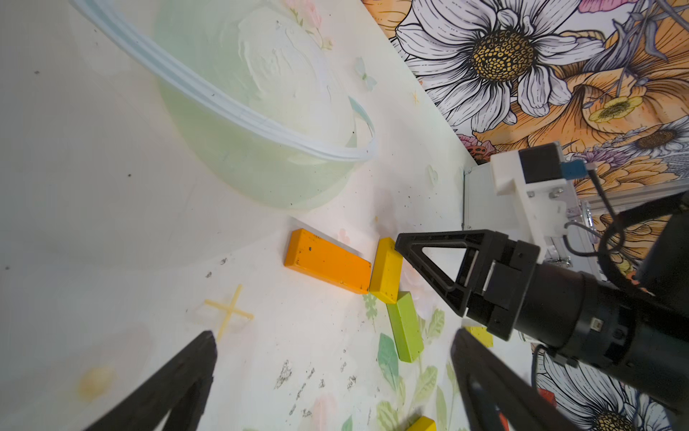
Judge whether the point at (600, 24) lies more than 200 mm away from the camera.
yes

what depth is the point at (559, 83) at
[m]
The point at (559, 83) appears at a camera distance of 0.426 m.

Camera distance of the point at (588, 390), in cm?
From where the picture was taken, the point at (588, 390) is about 57.2 cm away.

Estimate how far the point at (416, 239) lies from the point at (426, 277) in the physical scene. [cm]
The point at (426, 277) and the point at (416, 239) are 3.5 cm apart.

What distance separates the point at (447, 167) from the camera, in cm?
The point at (447, 167) has a depth from the camera of 47.3 cm.

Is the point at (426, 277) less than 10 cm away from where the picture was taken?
no

